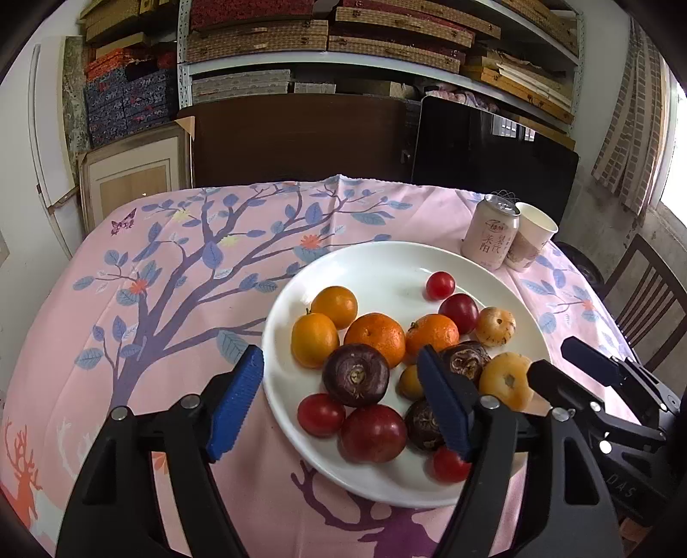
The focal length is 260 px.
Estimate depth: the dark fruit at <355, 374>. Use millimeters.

About 149 mm

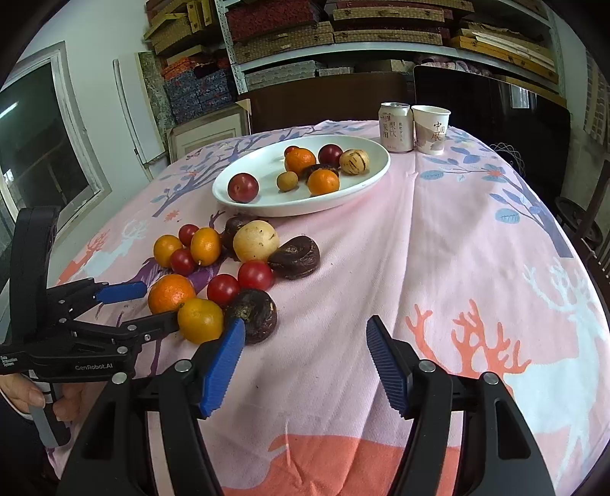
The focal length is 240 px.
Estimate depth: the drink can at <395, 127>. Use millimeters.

About 337 mm

